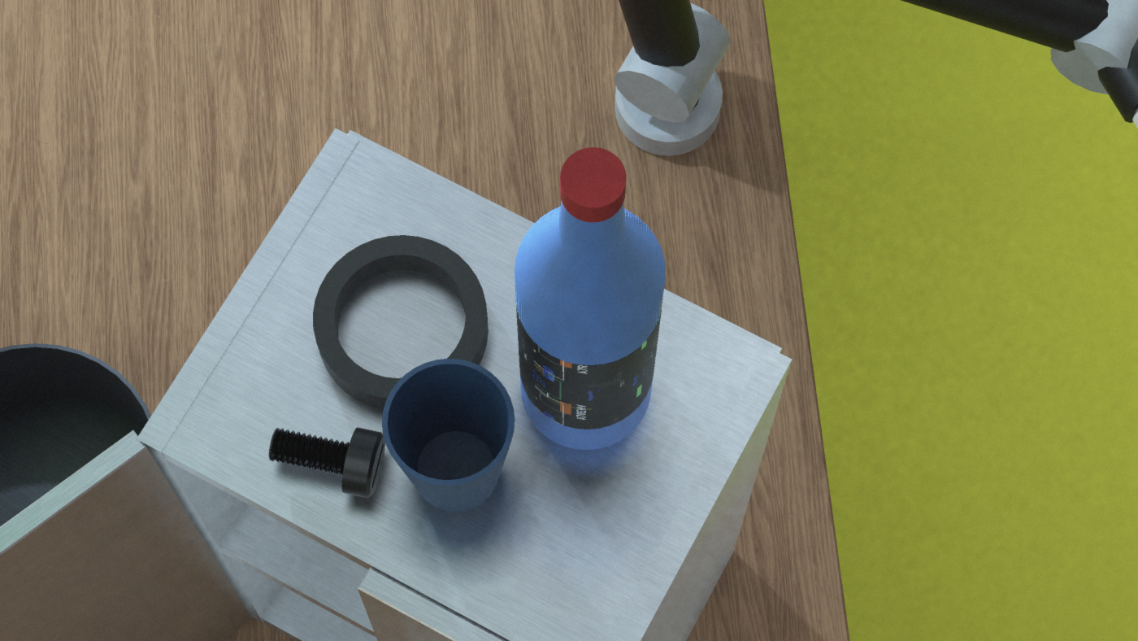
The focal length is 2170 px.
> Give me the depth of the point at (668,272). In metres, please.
1.78
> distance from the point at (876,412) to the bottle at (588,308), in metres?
1.63
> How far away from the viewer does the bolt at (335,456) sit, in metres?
1.23
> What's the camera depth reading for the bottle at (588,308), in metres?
1.06
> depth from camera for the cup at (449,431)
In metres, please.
1.25
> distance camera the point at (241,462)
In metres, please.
1.25
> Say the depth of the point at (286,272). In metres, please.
1.29
